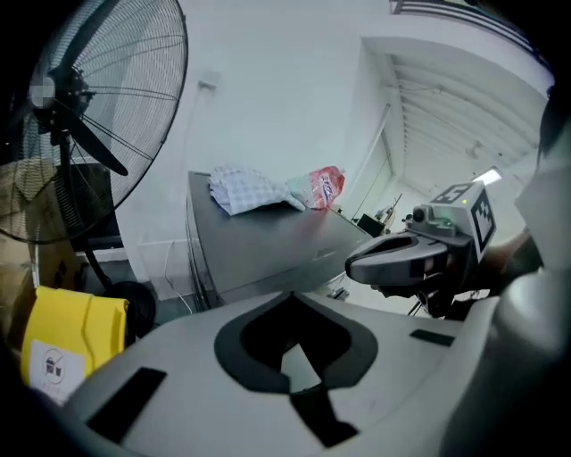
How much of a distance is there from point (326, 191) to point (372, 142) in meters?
1.763

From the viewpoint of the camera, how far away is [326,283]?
0.193 meters

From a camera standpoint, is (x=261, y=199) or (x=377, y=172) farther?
(x=377, y=172)

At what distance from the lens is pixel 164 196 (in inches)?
21.27

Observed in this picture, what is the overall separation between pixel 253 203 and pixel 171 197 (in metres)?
0.616

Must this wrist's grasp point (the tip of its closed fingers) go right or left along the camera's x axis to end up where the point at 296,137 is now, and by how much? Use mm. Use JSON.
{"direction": "right", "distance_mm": 52}

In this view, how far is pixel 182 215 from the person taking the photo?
0.657 metres

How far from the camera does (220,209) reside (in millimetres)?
260

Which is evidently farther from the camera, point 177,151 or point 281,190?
point 177,151

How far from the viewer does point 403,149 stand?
7.868 ft

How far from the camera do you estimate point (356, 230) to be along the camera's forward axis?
20.04 inches

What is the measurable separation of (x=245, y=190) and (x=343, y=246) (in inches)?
10.59

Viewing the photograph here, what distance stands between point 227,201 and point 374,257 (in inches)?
10.63

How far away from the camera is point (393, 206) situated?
2.263 m

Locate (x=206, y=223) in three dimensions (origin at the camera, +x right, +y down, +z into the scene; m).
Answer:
(-0.135, -0.006, 0.204)

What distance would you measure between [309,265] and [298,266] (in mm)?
21

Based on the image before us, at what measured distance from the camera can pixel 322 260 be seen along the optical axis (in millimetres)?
243

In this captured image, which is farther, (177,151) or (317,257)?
(177,151)

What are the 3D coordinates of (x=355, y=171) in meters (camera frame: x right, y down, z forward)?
(0.941, -0.773, 1.690)

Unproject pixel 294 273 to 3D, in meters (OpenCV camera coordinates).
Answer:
(0.010, 0.067, 0.187)

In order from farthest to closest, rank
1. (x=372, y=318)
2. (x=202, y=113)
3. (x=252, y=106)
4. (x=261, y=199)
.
(x=252, y=106) → (x=202, y=113) → (x=261, y=199) → (x=372, y=318)

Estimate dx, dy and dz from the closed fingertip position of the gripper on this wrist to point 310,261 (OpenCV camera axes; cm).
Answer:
(3.2, 0.6, 11.8)

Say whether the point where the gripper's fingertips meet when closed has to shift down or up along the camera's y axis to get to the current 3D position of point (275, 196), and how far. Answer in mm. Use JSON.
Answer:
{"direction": "up", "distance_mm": 126}

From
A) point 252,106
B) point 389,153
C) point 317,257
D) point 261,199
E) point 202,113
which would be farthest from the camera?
point 389,153

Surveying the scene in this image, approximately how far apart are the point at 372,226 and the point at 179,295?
8.109 feet

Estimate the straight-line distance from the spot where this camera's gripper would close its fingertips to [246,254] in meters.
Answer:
0.099

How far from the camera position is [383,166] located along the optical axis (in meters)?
2.830
